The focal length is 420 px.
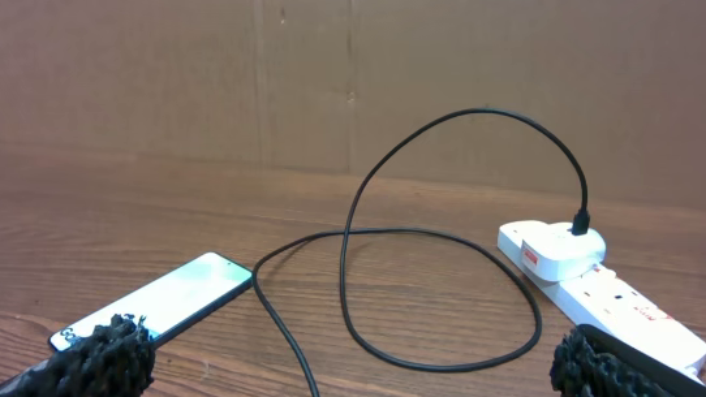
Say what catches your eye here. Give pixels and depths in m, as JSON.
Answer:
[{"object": "socket", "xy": [602, 289], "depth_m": 0.358}, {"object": "brown cardboard wall", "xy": [367, 48], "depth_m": 0.580}]

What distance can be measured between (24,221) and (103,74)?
28.9cm

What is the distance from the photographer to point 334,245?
0.479m

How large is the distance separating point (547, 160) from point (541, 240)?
0.240 meters

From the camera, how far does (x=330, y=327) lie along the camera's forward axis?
1.186 ft

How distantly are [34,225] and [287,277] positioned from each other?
1.120 feet

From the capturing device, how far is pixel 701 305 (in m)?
0.377

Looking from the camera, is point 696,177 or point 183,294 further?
point 696,177

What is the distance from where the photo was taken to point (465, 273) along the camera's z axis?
0.427 meters

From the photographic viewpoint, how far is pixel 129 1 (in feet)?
2.098

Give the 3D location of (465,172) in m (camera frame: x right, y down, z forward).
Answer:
(0.166, -0.038, 0.615)

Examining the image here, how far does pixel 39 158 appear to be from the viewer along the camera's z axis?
29.07 inches

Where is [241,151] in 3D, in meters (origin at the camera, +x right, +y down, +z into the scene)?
(-0.181, -0.077, 0.695)

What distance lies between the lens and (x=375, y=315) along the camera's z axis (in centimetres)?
37.4

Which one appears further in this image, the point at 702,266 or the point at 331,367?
the point at 702,266

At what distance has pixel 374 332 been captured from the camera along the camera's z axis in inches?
14.02

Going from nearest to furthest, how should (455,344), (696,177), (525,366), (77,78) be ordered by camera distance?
(525,366) → (455,344) → (696,177) → (77,78)

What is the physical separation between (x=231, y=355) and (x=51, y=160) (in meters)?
0.601
